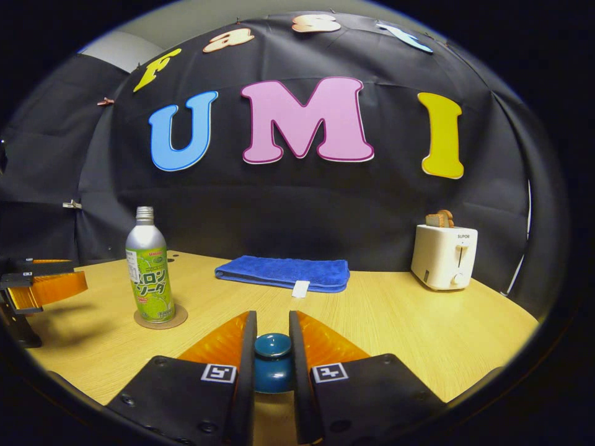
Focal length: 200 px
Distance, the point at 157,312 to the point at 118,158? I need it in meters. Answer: It comes to 1.004 m.
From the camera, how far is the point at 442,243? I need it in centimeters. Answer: It's roughly 38.0 cm from the lens.
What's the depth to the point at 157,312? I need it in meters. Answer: Maybe 0.219 m.
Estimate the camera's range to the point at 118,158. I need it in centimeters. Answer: About 66.2 cm.
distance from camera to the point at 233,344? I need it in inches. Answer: It's about 3.4 in away.
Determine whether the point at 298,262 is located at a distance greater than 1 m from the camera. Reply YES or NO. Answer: NO.
